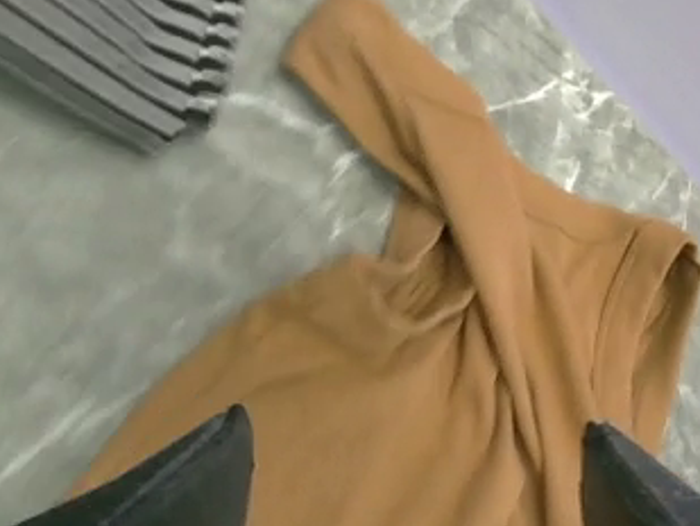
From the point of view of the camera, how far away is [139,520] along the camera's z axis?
0.098 meters

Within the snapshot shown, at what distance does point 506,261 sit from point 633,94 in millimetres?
181

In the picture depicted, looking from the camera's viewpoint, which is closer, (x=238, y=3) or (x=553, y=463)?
(x=238, y=3)

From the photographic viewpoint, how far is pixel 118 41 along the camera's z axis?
319 mm

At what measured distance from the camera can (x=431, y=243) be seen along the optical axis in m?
0.385

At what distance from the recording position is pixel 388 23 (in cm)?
38.9

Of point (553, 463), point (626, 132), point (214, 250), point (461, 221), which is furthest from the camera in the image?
point (626, 132)

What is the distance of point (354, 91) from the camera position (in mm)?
382

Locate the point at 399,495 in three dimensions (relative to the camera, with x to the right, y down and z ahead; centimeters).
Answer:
(2.2, 10.1, 38.0)

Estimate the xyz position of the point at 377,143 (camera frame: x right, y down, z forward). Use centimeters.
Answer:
(1.3, -5.1, 39.0)

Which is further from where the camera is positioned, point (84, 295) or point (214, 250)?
point (214, 250)

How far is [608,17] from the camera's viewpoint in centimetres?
47.8

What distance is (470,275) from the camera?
391mm

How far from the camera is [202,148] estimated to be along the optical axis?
0.360 m

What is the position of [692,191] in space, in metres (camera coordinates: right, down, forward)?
(0.216, -0.045, 0.545)

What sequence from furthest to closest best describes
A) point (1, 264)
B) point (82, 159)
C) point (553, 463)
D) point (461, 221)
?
point (553, 463)
point (461, 221)
point (82, 159)
point (1, 264)

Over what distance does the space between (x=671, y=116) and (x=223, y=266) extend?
30.1cm

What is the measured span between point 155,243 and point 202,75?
0.213ft

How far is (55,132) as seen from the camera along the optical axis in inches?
12.99

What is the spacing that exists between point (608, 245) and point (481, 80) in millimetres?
113

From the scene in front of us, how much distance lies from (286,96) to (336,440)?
14.6 cm

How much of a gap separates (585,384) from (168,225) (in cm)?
22.1

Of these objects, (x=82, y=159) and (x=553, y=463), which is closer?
(x=82, y=159)
